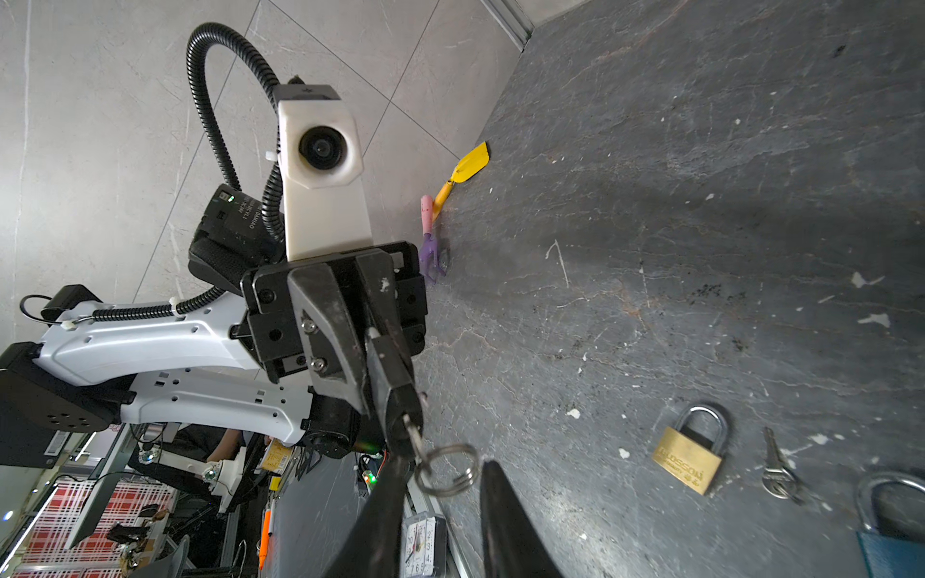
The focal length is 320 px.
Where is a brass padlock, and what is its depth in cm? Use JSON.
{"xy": [692, 462], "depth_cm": 22.1}
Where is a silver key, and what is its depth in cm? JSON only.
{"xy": [778, 480], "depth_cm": 19.4}
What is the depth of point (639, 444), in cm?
25.7
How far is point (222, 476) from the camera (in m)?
1.174
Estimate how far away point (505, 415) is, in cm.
37.0
